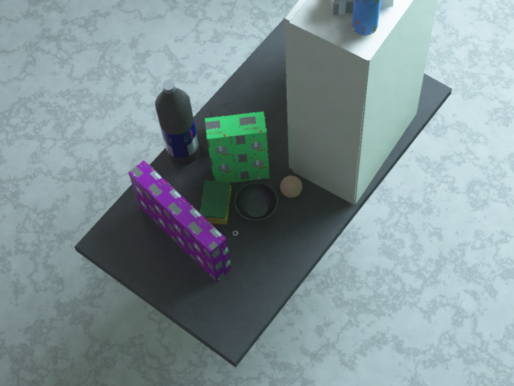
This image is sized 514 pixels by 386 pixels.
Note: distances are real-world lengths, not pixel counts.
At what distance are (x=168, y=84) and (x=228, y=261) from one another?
456 mm

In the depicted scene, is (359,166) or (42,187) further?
(42,187)

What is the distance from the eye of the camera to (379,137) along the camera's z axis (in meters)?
2.305

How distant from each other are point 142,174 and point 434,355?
1.182 metres

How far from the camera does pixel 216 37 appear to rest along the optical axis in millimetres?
3559

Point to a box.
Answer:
[238,147]

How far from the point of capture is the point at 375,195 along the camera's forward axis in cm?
320.8

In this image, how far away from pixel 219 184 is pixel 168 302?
0.335 metres

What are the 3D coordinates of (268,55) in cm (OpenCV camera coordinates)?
(3.3, -38.9, 267.3)

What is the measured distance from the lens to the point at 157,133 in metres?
3.366

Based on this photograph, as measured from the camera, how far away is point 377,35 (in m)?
1.917

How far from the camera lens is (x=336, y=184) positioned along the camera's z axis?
2403mm

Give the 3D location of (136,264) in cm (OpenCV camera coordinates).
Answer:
(-30.4, 18.2, 238.2)

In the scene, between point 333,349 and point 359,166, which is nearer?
point 359,166

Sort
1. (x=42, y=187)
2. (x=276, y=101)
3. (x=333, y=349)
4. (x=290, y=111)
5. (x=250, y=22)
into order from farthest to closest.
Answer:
1. (x=250, y=22)
2. (x=42, y=187)
3. (x=333, y=349)
4. (x=276, y=101)
5. (x=290, y=111)

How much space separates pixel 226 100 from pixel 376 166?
0.470 metres

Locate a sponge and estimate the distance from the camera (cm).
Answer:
(215,201), 241.3 cm

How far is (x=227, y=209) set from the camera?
241.8 cm

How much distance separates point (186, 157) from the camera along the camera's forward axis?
2.480 metres
